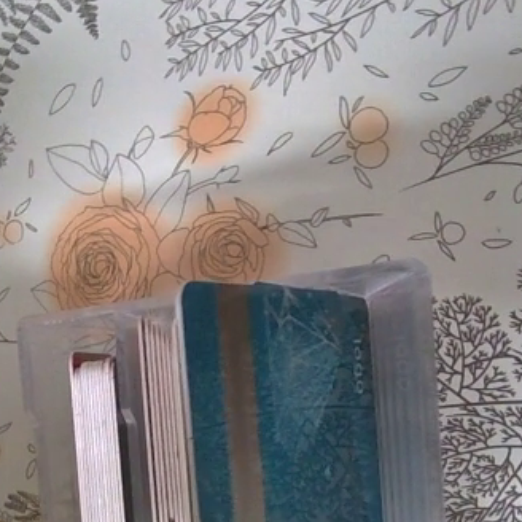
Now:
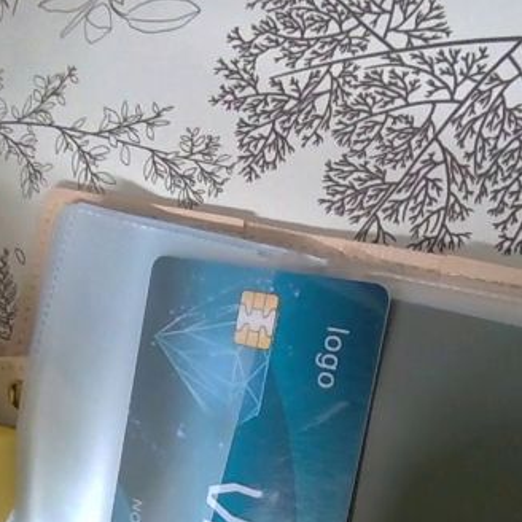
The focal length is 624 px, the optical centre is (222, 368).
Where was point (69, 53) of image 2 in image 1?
out of view
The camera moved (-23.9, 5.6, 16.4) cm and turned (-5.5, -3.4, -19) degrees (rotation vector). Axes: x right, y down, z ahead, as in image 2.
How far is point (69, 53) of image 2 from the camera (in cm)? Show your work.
In image 1: out of view, so can't triangulate
Estimated depth ≈ 16.1 cm
